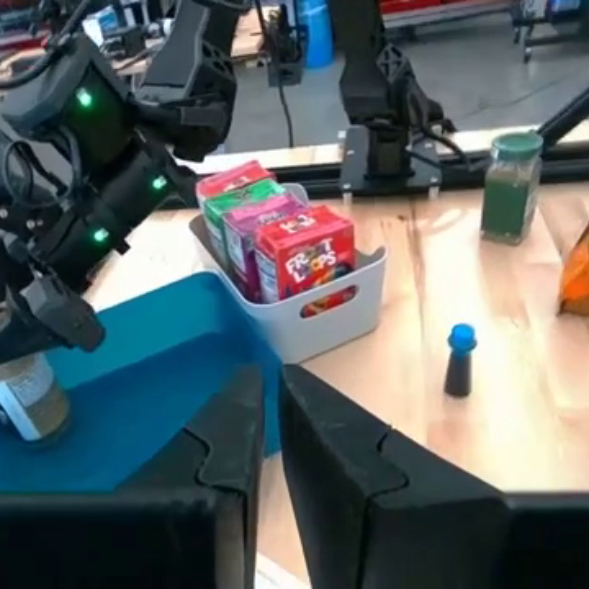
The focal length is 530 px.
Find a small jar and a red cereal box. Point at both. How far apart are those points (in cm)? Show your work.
Small jar: pixel (514, 172), depth ~ 51.9 cm
Red cereal box: pixel (303, 244), depth ~ 42.2 cm
Difference in the image plane ~ 23.8 cm
Depth difference = 51.9 - 42.2 = 9.7 cm
Total distance = sqrt(difference in the image plane**2 + depth difference**2) = sqrt(23.8**2 + 9.7**2) = 25.7 cm
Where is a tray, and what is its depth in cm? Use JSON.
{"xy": [182, 336], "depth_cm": 53.7}
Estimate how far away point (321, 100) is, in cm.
341.3
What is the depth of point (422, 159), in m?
0.702
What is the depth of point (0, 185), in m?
0.351
